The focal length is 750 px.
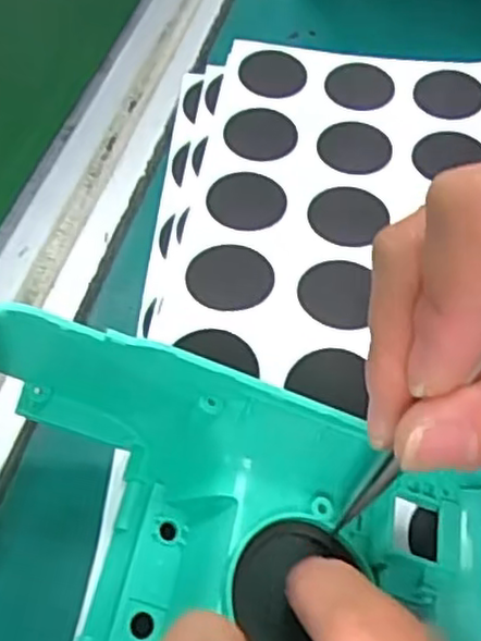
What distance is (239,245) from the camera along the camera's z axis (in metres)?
0.260

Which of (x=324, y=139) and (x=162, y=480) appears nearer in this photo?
(x=162, y=480)

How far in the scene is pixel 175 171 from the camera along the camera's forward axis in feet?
0.942

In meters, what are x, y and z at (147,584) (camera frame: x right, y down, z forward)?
(-0.023, 0.063, 0.190)

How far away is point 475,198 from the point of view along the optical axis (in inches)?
4.94

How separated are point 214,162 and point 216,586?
0.528 feet

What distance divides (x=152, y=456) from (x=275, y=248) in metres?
0.088

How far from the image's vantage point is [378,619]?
0.141 metres

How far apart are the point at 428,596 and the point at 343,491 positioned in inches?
1.22

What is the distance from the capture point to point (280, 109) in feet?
0.991

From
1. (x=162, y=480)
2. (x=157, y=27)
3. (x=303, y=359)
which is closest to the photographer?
(x=162, y=480)

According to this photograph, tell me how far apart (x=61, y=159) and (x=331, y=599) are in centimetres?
21.0

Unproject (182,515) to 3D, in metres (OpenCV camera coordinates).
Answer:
(-0.015, 0.049, 0.199)

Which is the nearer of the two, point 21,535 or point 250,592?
point 250,592

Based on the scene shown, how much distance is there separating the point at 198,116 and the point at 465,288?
0.198 m

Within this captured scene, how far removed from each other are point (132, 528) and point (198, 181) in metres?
0.134

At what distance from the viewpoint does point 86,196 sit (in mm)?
280

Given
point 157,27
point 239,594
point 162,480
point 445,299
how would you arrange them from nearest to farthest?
point 445,299, point 239,594, point 162,480, point 157,27

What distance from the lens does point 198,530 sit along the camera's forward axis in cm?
19.6

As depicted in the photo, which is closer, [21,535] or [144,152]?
[21,535]

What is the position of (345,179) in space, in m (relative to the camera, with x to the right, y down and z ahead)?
(0.040, -0.054, 0.281)

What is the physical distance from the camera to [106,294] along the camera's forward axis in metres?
0.254

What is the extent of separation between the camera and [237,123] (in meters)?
0.294
